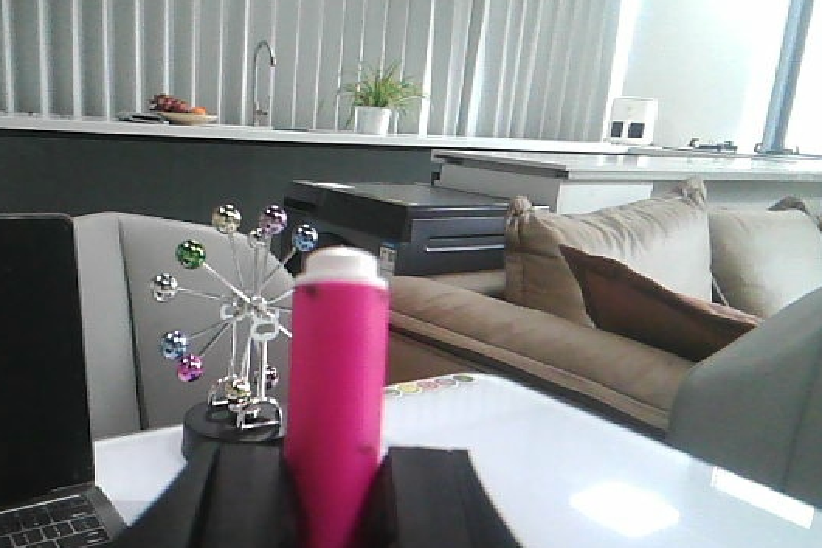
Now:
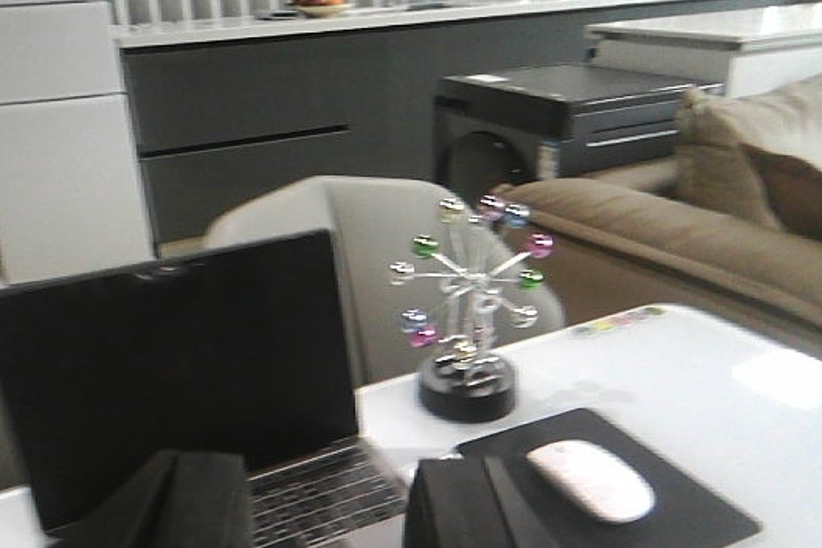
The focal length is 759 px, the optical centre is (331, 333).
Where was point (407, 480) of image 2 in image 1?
hidden
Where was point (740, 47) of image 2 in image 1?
[567, 175]
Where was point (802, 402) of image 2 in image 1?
[606, 466]
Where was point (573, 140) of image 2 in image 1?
[411, 243]
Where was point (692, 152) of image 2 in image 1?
[519, 259]
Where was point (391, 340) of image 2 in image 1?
[179, 399]
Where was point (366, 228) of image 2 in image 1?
[160, 272]
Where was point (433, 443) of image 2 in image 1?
hidden
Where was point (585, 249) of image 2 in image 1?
[416, 342]
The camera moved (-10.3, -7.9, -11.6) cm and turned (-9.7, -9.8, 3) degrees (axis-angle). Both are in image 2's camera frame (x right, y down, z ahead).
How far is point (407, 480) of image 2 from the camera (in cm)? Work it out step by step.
In image 1: hidden, so can't triangulate
Depth by eye ≈ 68.1 cm
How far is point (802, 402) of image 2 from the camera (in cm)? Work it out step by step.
In image 1: (606, 466)
Lens distortion: small
Corrected for the turn = (606, 466) rotated by (9.7, 9.8, -3) degrees = (763, 322)
Disparity in y = 322 − 402 = -80 px
Pixels from centre = 322 − 333 = -11 px
Depth = (focal length × move down − pixels from centre × move ahead) ÷ disparity = (759 × (-7.9) − (-11) × (-11.6)) ÷ (-80) = (-5996.1 − 127.6) ÷ (-80) = -6123.7 ÷ (-80) = 76.5 cm
